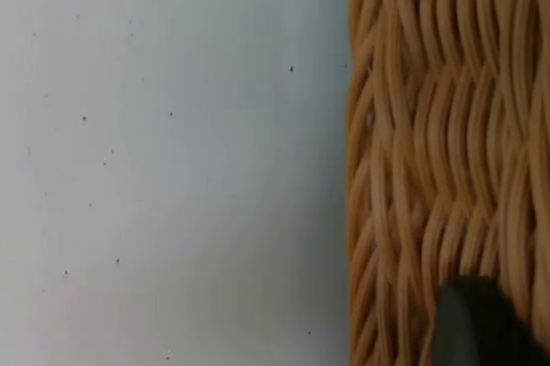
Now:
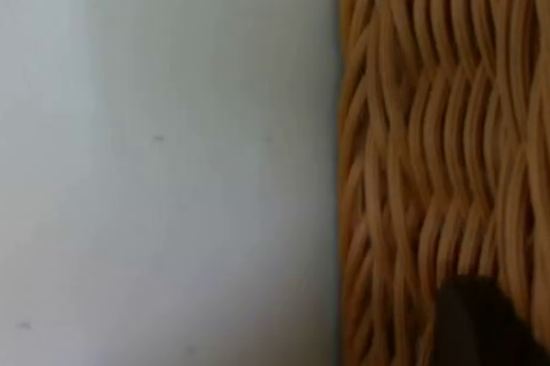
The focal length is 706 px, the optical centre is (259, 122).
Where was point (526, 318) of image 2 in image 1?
on the gripper
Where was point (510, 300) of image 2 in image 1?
on the gripper
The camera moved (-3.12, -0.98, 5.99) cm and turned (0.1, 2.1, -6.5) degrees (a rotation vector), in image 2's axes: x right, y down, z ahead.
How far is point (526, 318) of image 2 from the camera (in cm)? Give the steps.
In image 1: it moves with the camera, so can't triangulate
Estimated depth: about 9.7 cm
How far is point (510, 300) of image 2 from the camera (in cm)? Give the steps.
In image 1: it moves with the camera, so can't triangulate
Estimated depth: about 10.5 cm
